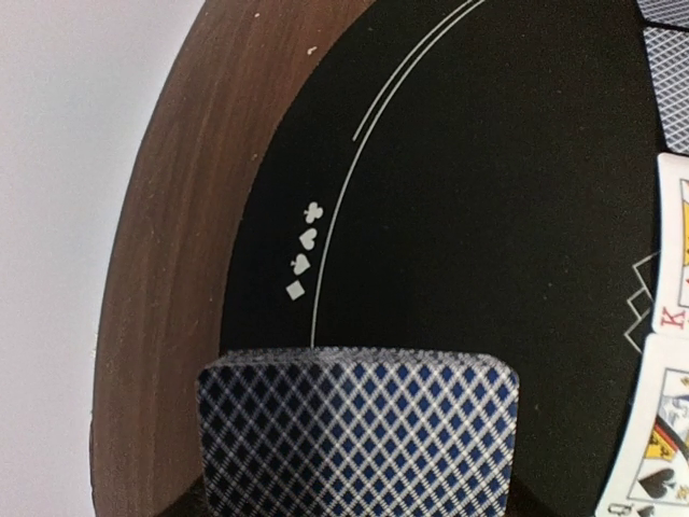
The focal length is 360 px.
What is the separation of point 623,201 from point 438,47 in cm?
10.1

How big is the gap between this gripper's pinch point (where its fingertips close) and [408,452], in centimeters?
4.3

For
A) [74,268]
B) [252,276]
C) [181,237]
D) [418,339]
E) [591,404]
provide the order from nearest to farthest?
[591,404], [418,339], [252,276], [181,237], [74,268]

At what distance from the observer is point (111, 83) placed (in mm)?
231

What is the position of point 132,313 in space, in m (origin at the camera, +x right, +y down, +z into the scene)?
(-0.143, 0.029, 0.204)

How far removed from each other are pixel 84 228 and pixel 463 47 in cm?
28.7

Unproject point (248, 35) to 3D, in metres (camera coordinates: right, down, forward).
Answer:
(-0.074, -0.165, 0.211)

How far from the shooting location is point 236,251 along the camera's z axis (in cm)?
16.5

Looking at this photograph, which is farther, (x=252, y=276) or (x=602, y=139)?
(x=252, y=276)

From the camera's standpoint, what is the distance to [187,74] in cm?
23.8

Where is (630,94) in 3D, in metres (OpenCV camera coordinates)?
(0.103, -0.065, 0.097)

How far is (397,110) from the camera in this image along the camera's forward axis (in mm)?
140

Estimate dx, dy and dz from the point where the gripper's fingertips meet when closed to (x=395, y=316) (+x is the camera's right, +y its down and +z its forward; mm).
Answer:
(13, -37, 31)

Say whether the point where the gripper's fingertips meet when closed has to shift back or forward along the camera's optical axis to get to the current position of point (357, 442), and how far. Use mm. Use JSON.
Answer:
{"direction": "back", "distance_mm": 37}

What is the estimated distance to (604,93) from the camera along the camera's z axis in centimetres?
10.2

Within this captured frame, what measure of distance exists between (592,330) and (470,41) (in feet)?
0.411

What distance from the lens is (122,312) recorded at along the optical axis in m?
0.212

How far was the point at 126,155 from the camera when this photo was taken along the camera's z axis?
0.832ft

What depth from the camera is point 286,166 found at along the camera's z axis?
0.161 m

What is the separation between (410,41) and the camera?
14.5 cm

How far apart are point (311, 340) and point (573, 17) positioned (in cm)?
17.8

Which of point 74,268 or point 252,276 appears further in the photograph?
point 74,268

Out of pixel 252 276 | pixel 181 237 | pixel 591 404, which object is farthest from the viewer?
pixel 181 237

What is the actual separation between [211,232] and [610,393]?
0.188m

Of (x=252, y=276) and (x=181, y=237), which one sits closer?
(x=252, y=276)

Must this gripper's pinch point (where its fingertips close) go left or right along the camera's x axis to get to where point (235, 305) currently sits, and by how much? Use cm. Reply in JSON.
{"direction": "left", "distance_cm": 5.5}

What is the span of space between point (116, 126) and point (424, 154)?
0.264 m
